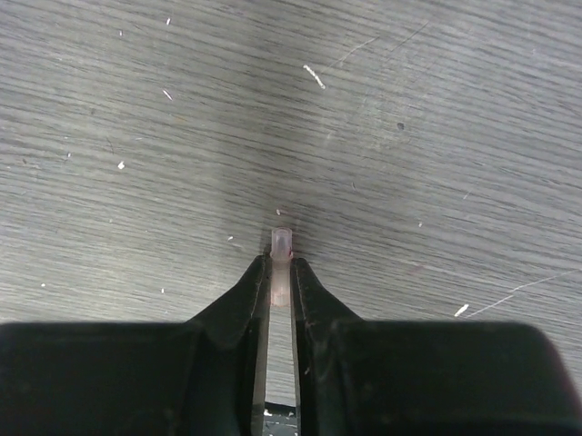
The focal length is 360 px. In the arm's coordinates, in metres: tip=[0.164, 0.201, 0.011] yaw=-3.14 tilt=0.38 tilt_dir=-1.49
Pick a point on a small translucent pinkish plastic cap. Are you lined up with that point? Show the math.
Small translucent pinkish plastic cap: at (282, 249)
Going straight down, the gripper lands at: (281, 262)
Error right in the picture: about 0.001 m
Error up in the picture: about 0.007 m
Picture right, in the arm's axes = (cos(yaw), sin(yaw)) = (cos(-3.14), sin(-3.14)) = (-1.000, -0.002)
Picture up, in the arm's axes = (-sin(yaw), cos(yaw)) = (0.002, -1.000)
Move = error right * picture right + error up * picture up = 0.001 * (-1.000, -0.002) + 0.007 * (0.002, -1.000) = (-0.001, -0.007) m
New position = tip + move = (0.164, 0.201) + (-0.001, -0.007) = (0.163, 0.194) m
Length of the move = sqrt((-0.001)^2 + (-0.007)^2) = 0.007 m
Lined up (within 0.02 m)? 0.007 < 0.02, so yes
